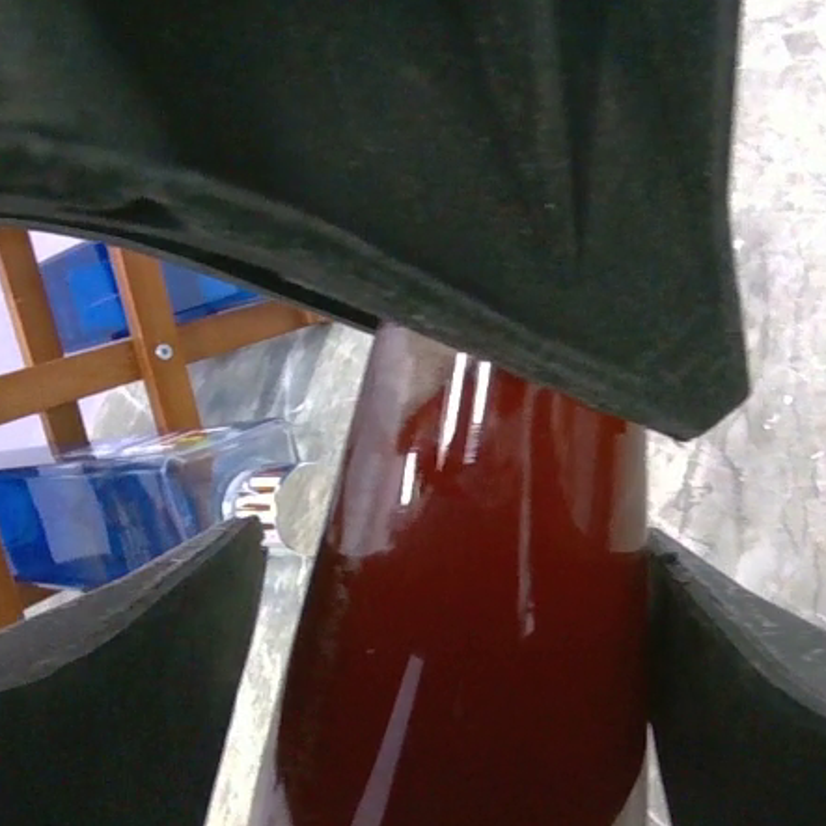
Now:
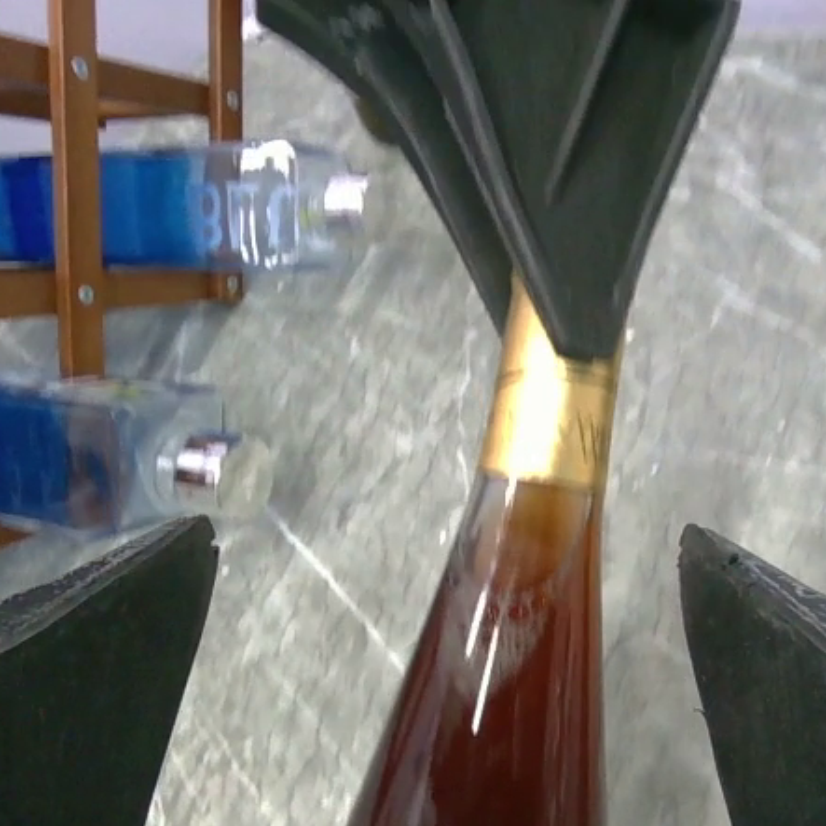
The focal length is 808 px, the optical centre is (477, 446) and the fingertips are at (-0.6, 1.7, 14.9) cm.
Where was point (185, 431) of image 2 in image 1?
[248, 468]
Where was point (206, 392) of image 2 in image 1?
[268, 425]
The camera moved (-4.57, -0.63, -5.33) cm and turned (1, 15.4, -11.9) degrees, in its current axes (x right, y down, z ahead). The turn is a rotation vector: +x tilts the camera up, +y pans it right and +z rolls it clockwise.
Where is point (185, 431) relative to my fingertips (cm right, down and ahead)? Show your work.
Same point in image 1: (248, 468)
Lens distortion: small
Corrected for the turn = (248, 468) rotated by (-1, -15.4, 11.9) degrees = (-12, 408)
Shift in x = -12 - 185 = -197 px
Pixels from centre = -12 - 477 = -489 px
Depth = (focal length × move right - pixels from centre × move ahead) / shift = (808 × (-4.57) - (-489) × (-5.33)) / (-197) = (-3692.56 - 2606.37) / (-197) = -6298.93 / (-197) = 32.0 cm
Right of the camera = (x - centre x) × depth / focal length = (185 - 477) × 32.0 / 808 = -11.6 cm
Down from the camera = (y - centre y) × depth / focal length = (431 - 446) × 32.0 / 808 = -0.6 cm
From the fingertips = (right, down, depth) - fingertips = (-11.6, -0.6, 32.0) - (-0.6, 1.7, 14.9) = (-11.0, -2.3, 17.1) cm
Between the fingers? no
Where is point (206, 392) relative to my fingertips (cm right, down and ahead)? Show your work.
Same point in image 1: (268, 425)
Lens distortion: small
Corrected for the turn = (268, 425) rotated by (-1, -15.4, 11.9) degrees = (23, 366)
Shift in x = 23 - 206 = -183 px
Pixels from centre = 23 - 477 = -454 px
Depth = (focal length × move right - pixels from centre × move ahead) / shift = (808 × (-4.57) - (-454) × (-5.33)) / (-183) = (-3692.56 - 2419.82) / (-183) = -6112.38 / (-183) = 33.4 cm
Right of the camera = (x - centre x) × depth / focal length = (206 - 477) × 33.4 / 808 = -11.2 cm
Down from the camera = (y - centre y) × depth / focal length = (392 - 446) × 33.4 / 808 = -2.2 cm
From the fingertips = (right, down, depth) - fingertips = (-11.2, -2.2, 33.4) - (-0.6, 1.7, 14.9) = (-10.6, -3.9, 18.5) cm
Between the fingers? no
